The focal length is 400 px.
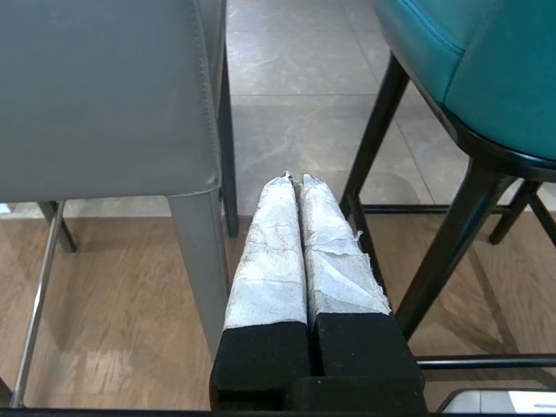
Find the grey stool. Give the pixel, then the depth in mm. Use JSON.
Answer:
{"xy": [39, 89], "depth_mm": 230}

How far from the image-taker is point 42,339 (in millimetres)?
762

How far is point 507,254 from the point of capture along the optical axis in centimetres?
95.8

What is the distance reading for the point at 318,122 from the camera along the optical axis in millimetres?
1317

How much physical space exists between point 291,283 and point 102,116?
0.214 meters

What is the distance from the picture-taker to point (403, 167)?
1167 millimetres

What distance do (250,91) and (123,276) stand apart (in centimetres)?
85.5

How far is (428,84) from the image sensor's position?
1.314ft

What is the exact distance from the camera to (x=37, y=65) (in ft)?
0.721

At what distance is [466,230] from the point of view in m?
0.436

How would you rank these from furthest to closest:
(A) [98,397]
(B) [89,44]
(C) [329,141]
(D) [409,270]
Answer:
(C) [329,141], (D) [409,270], (A) [98,397], (B) [89,44]

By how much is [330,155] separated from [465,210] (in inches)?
31.13

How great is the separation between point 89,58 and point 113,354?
67.8 cm

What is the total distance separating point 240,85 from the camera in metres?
1.472

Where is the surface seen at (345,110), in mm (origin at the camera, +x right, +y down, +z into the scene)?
(229, -340, 1374)

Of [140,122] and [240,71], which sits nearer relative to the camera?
[140,122]

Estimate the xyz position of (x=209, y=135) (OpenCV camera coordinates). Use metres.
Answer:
(-0.049, -0.052, 0.279)

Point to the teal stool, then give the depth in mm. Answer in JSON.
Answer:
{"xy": [525, 65], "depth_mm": 286}

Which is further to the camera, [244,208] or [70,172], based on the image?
[244,208]
